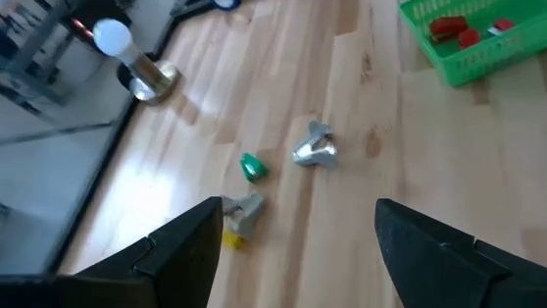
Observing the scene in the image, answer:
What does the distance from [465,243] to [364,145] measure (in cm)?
29.5

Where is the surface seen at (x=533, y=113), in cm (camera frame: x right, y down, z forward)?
(24.0, -3.7, 29.5)

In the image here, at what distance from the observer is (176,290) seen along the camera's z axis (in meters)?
0.070

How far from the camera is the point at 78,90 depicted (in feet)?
11.188

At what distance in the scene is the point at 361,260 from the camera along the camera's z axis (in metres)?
0.294

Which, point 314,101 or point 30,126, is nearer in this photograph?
point 314,101

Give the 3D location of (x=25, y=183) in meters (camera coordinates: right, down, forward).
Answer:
(-2.191, 0.265, 2.739)

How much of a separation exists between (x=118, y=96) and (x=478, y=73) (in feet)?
10.071

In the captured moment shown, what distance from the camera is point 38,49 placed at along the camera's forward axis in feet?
10.718

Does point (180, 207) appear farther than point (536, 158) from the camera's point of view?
Yes

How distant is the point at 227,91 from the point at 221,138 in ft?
0.326

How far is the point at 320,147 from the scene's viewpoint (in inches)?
14.90

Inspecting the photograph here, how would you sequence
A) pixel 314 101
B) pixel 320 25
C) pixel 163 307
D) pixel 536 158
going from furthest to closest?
pixel 320 25 → pixel 314 101 → pixel 536 158 → pixel 163 307

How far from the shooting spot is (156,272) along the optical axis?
0.197 ft

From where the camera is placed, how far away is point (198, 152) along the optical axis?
0.486 metres

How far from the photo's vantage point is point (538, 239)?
243 mm

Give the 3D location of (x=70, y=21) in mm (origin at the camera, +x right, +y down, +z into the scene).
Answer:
(-2166, -1413, 3345)

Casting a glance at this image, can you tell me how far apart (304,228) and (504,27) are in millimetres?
294

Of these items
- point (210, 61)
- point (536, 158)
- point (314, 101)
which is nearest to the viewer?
point (536, 158)

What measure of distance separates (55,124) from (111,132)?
10.575 feet

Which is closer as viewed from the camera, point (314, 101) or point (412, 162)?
point (412, 162)

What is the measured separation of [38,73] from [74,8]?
783 mm

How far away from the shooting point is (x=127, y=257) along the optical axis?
65 mm
